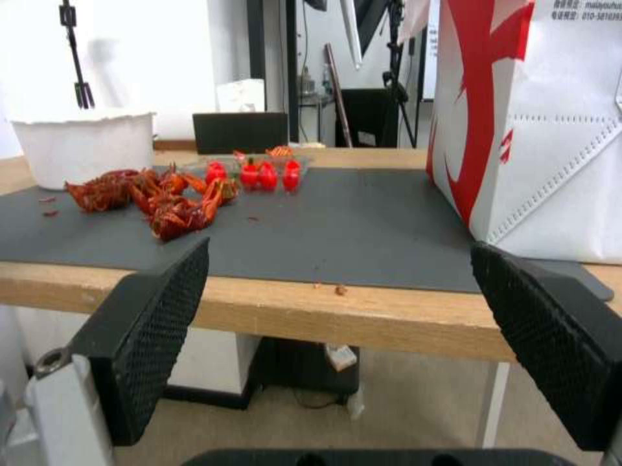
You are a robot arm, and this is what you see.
further back: pixel (x=24, y=267) or pixel (x=286, y=388):
pixel (x=286, y=388)
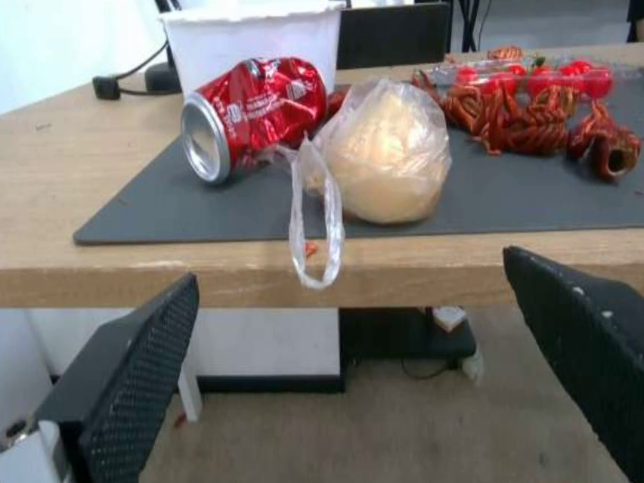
further back: pixel (x=517, y=448) or pixel (x=10, y=207):
pixel (x=517, y=448)
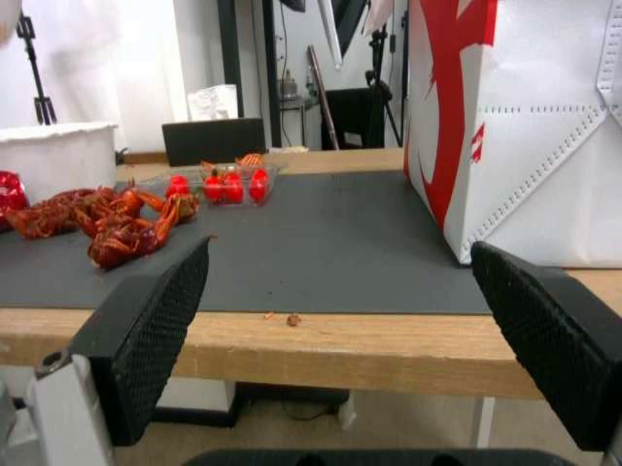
further back: pixel (x=598, y=355) or pixel (x=584, y=166):
pixel (x=584, y=166)
